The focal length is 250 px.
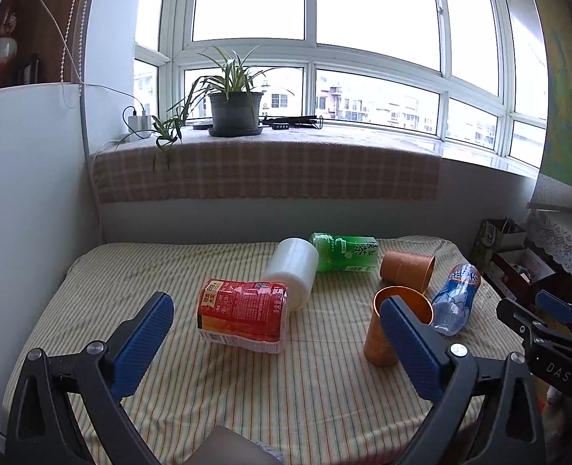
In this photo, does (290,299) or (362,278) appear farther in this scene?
(362,278)

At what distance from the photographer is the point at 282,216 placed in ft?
1.94

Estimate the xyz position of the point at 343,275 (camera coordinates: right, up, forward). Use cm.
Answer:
(10.0, -7.5, 42.4)

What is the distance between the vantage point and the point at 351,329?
31.5cm

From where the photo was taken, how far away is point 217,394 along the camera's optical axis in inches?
8.74

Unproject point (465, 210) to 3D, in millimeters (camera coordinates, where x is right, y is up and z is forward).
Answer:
(583, 66, 656)

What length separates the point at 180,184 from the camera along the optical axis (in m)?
0.53

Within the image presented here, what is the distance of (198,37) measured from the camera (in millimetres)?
917

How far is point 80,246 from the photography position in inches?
17.85

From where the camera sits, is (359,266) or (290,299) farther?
(359,266)

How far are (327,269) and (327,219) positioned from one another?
218 millimetres

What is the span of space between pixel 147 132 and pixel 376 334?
808mm

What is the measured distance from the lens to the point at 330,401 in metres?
0.22

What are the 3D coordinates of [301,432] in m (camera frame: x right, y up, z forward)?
(0.018, -0.198, 0.188)

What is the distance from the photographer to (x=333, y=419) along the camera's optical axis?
202 mm

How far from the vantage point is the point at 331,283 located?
0.40 meters

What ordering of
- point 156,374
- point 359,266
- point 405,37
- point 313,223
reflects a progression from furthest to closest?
point 405,37, point 313,223, point 359,266, point 156,374

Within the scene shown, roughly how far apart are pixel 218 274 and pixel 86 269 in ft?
0.93

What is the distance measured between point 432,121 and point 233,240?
1.44 m

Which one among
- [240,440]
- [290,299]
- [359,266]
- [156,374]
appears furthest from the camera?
[359,266]

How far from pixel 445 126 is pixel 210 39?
1.46 meters

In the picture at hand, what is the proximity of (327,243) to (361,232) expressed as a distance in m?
0.27

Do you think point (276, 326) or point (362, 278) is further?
point (362, 278)
